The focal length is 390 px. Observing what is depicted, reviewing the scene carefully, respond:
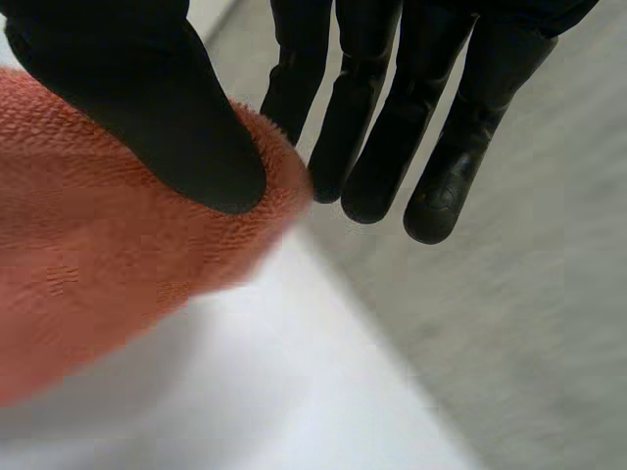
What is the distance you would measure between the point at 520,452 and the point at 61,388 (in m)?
0.598

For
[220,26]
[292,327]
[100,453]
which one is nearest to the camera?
[100,453]

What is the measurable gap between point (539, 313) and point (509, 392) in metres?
0.125

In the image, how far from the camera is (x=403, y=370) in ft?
1.818

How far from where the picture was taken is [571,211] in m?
0.535

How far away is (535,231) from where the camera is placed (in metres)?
0.558

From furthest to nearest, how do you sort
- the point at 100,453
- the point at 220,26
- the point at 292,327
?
the point at 220,26
the point at 292,327
the point at 100,453

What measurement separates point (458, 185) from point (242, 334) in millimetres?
346

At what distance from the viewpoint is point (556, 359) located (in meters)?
0.538

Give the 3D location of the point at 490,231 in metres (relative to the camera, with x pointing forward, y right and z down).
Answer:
(0.589, 0.276, 0.000)

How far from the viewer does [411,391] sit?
0.535 metres

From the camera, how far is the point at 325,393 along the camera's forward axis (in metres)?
0.434

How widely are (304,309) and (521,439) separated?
0.376m

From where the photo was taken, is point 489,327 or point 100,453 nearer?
point 100,453

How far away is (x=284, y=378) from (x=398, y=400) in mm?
182

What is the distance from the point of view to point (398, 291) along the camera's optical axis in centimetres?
66.0

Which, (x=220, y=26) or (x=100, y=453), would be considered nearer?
(x=100, y=453)

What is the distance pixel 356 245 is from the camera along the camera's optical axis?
0.704 meters

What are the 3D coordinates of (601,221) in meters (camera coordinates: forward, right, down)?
(0.518, 0.394, -0.014)

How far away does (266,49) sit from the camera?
0.829 metres

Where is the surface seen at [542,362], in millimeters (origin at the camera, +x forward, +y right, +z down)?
(547, 332, 187)

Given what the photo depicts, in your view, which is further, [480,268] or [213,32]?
[213,32]

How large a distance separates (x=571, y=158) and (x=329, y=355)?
0.434 metres
